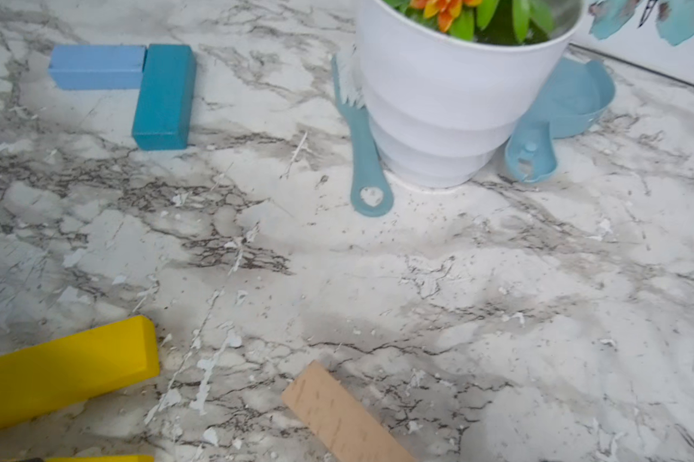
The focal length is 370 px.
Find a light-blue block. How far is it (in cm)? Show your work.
Pixel: (85, 66)
Opposite edges: (97, 45), (97, 89)
Apparent size = 89 − 45 = 44 px
Actual size ≈ 3.1 cm
Distance = focal length × actual size / apparent size = 370 × 3.1 / 44 = 26.1 cm
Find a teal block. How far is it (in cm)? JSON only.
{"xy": [168, 77], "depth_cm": 26.8}
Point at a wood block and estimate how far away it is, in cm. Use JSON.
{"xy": [324, 406], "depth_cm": 18.9}
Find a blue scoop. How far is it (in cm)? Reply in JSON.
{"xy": [575, 97], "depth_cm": 34.2}
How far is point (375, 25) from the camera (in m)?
0.181
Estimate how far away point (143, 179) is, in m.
0.246
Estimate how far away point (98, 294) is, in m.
0.209
